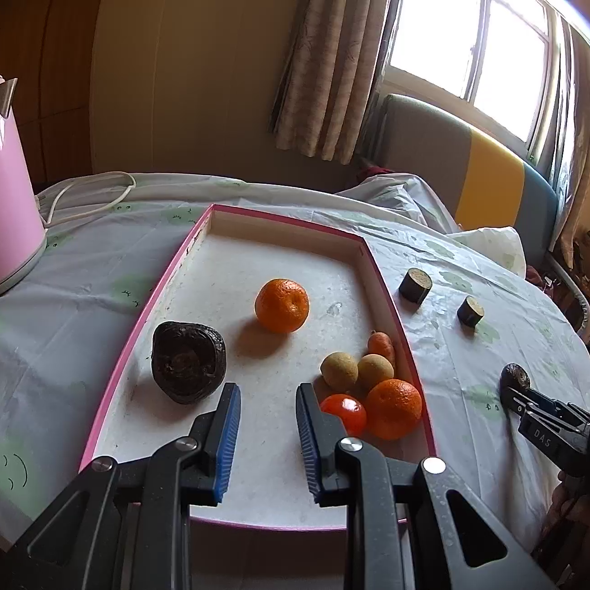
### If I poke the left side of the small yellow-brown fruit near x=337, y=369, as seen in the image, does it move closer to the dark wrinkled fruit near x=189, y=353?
No

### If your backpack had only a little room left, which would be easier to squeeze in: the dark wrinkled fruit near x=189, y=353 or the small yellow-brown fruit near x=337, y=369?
The small yellow-brown fruit

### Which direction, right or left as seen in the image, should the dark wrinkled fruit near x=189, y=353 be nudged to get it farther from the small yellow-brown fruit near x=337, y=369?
Left

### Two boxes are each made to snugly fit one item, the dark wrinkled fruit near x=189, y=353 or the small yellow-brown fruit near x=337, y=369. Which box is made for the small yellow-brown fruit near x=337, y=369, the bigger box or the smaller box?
The smaller box

